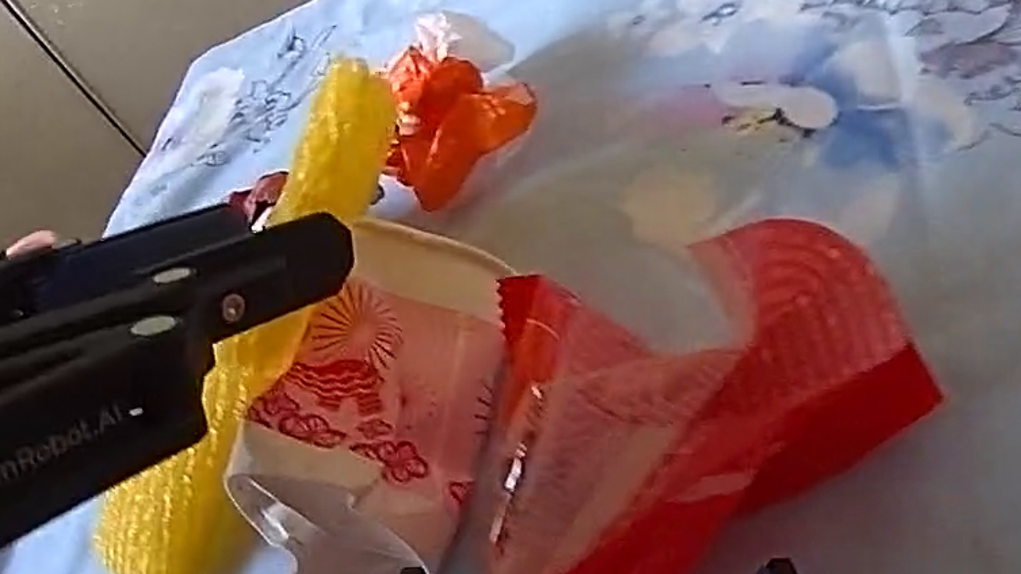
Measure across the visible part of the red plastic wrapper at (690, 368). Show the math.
Real span ≈ 8.6 cm
Opposite edges: (490, 544), (841, 238)
Span in pixels = √((841 - 490)² + (544 - 238)²) = 466 px
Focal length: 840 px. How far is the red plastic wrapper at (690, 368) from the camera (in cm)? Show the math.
Depth = focal length · real span / span in pixels = 840 · 8.6 / 466 = 15.5 cm
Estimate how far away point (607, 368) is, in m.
0.148
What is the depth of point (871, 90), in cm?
21.9
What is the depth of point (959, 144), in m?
0.197
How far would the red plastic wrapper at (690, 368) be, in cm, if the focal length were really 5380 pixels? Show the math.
Depth = focal length · real span / span in pixels = 5380 · 8.6 / 466 = 99.3 cm
